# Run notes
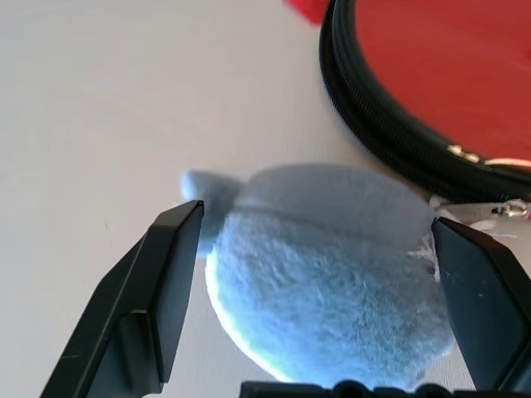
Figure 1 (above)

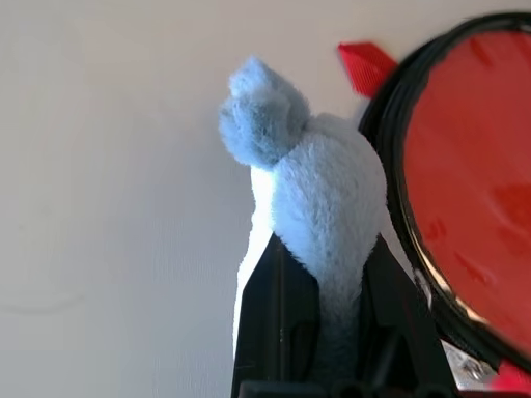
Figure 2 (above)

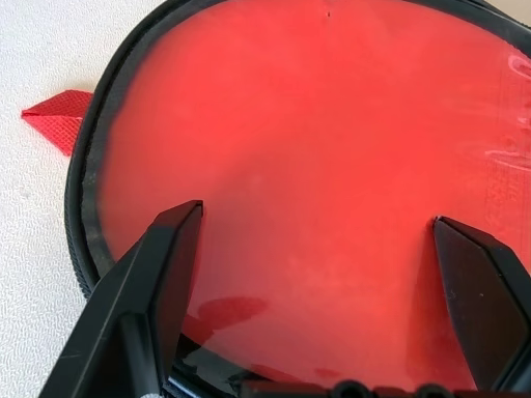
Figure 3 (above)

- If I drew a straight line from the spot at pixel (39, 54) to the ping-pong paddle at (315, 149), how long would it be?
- 11.9cm
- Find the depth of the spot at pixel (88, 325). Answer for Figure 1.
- 7.5cm
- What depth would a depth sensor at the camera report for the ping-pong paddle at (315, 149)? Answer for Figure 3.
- 14.1cm
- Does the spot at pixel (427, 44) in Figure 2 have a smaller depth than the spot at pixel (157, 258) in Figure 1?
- nope
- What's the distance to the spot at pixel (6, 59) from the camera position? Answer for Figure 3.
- 16.7cm
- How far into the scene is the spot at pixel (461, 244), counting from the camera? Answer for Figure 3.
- 10.8cm
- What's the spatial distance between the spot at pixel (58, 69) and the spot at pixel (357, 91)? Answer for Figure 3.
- 11.8cm
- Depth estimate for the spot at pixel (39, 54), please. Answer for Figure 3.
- 16.8cm
